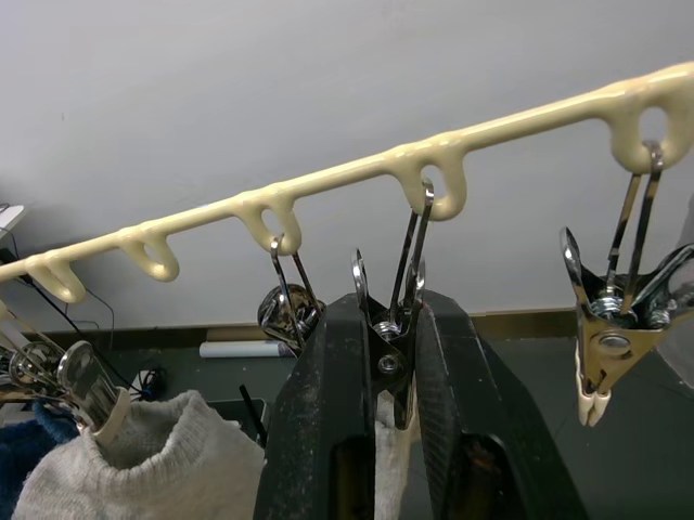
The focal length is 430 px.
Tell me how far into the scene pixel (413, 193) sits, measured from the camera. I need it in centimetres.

10.2 centimetres

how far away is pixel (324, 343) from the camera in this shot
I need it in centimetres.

7.5 centimetres

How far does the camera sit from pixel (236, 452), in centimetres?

18.7 centimetres

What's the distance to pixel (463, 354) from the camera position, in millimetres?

73 millimetres

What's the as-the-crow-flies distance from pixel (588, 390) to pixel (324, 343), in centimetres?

10.4 centimetres

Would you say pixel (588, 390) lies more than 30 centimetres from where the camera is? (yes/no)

no

